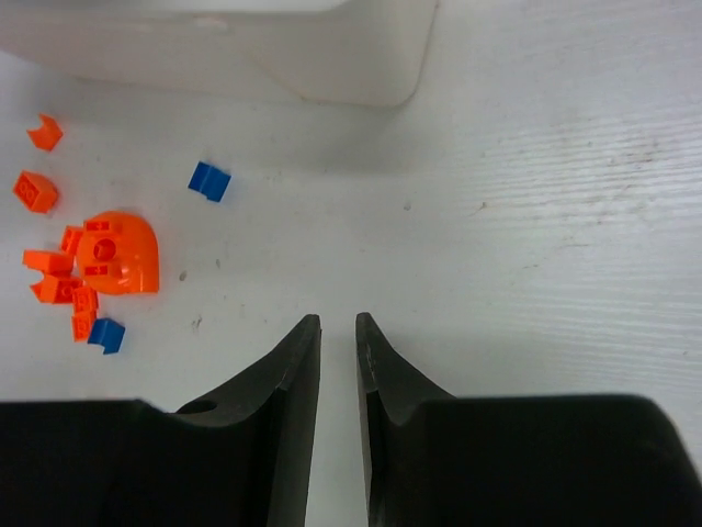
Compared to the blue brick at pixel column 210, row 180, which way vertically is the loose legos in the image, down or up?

down

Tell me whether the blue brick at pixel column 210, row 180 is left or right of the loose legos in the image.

right

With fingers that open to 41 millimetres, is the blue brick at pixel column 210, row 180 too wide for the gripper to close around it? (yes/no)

No.

